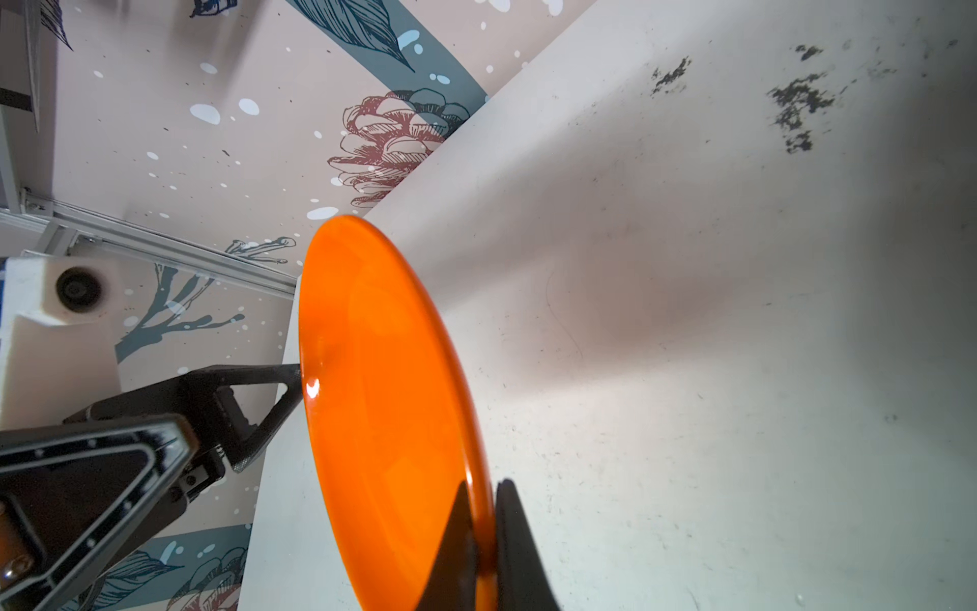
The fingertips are 6.0 inches off the table.
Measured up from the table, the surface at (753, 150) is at 0.0 inches.
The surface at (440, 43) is 2.9 inches above the table.
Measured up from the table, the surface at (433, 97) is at 1.6 inches.
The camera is 9.1 inches above the table.
